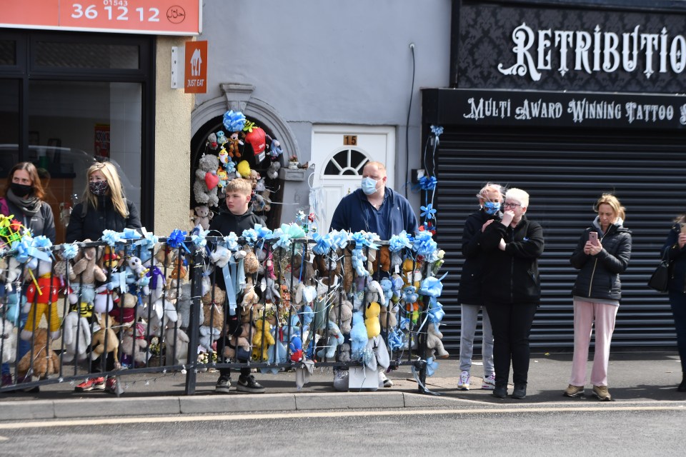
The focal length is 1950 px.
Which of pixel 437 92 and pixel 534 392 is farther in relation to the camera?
pixel 437 92

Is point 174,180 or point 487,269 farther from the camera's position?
point 174,180

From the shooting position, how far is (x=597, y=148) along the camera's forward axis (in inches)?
936

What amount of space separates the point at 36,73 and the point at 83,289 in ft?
18.5

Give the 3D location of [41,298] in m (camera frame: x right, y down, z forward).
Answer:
(-2.27, 0.53, 14.75)

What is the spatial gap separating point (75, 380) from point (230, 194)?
91.3 inches

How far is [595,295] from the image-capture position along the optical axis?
1750cm

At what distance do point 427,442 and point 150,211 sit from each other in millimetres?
7682

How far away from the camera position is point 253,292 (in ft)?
51.6

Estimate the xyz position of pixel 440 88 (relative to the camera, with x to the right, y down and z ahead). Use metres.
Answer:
(1.12, -1.62, 22.50)

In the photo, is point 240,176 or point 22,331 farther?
point 240,176

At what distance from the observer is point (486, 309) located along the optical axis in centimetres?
1772

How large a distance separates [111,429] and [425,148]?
954 centimetres

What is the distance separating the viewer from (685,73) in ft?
79.6

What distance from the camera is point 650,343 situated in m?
24.3

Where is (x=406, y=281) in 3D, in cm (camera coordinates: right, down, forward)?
(55, 45, 1667)

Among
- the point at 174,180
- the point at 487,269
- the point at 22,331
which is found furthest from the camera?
the point at 174,180

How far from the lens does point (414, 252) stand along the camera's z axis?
54.4ft

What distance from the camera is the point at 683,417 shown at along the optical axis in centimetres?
1616

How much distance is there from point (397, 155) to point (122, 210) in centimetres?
703

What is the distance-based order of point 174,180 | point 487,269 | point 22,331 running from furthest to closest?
point 174,180
point 487,269
point 22,331

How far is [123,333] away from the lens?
15.4 metres

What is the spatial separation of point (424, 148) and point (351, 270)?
21.7 feet
